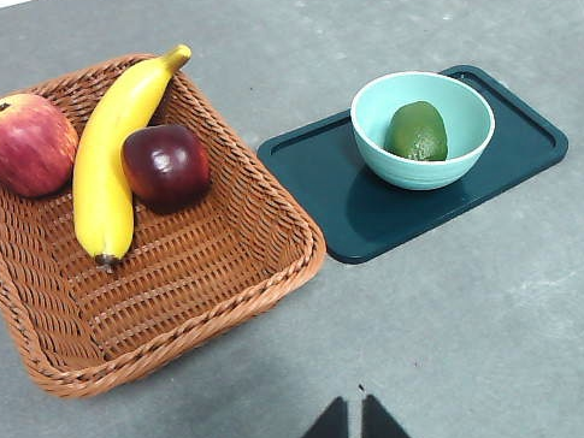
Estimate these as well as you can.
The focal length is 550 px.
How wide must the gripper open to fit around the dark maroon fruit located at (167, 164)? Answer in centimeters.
The real width of the dark maroon fruit located at (167, 164) is roughly 6.3 cm.
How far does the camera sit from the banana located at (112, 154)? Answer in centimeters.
As far as I can tell, the banana located at (112, 154) is 42.5 cm from the camera.
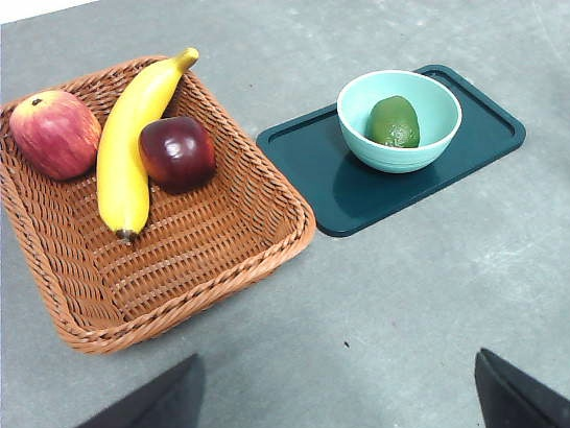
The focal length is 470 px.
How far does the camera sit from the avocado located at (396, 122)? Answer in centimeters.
As far as I can tell, the avocado located at (396, 122) is 46.1 cm from the camera.
